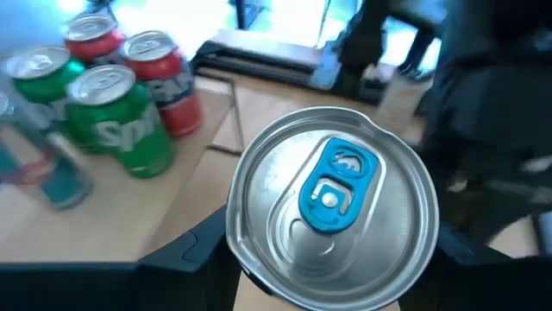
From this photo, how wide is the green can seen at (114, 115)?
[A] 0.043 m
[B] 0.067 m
[B] 0.067 m
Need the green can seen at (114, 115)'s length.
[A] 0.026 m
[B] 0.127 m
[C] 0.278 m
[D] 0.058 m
[B] 0.127 m
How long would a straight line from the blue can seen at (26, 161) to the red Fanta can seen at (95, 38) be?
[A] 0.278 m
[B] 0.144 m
[B] 0.144 m
